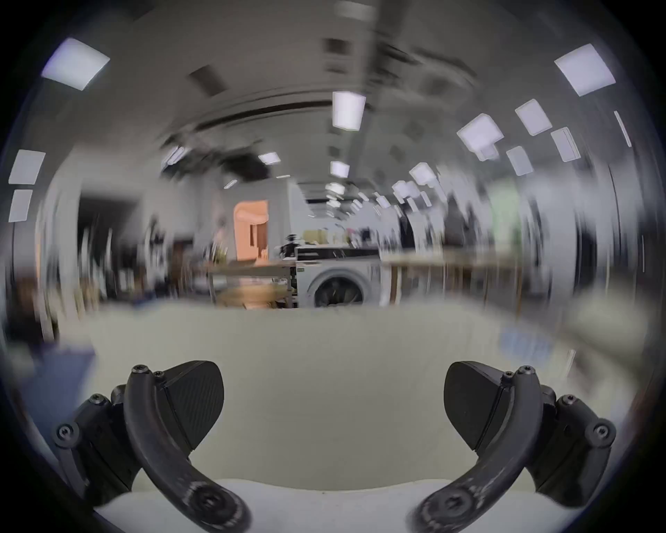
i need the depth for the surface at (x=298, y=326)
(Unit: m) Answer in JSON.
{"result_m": 0.692}
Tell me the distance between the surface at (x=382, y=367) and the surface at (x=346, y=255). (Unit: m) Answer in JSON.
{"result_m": 0.947}
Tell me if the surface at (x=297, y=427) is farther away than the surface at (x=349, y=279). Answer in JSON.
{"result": false}
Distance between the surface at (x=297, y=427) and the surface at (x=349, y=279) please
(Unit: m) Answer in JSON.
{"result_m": 1.129}
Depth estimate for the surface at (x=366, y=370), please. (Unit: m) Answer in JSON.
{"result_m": 0.425}
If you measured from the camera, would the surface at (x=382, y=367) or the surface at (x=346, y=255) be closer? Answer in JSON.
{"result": "surface at (x=382, y=367)"}
